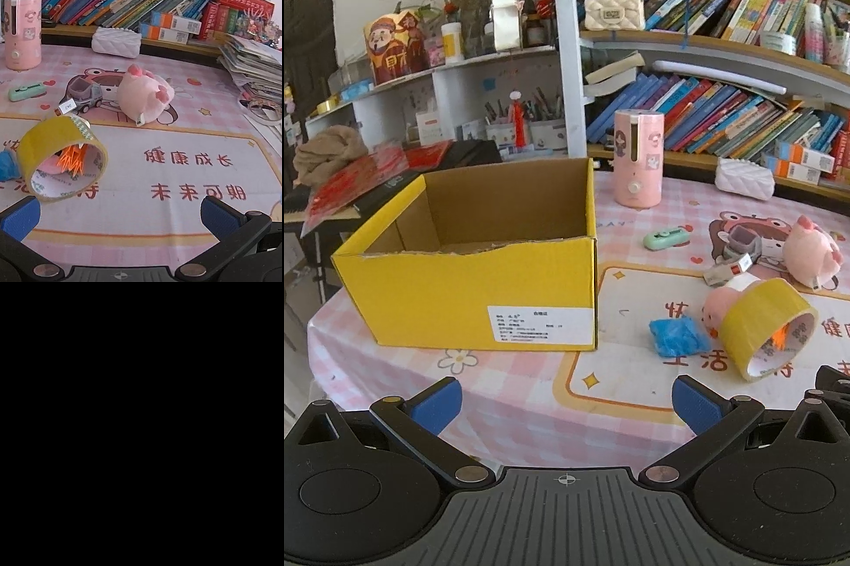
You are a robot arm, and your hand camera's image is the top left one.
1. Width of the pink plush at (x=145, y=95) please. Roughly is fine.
84 mm.
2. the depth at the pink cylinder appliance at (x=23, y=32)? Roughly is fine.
458 mm.
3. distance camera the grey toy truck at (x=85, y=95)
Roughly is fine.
391 mm.
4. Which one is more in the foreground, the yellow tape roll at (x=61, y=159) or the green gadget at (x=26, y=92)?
The yellow tape roll.
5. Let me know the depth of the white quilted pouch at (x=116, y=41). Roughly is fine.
593 mm.
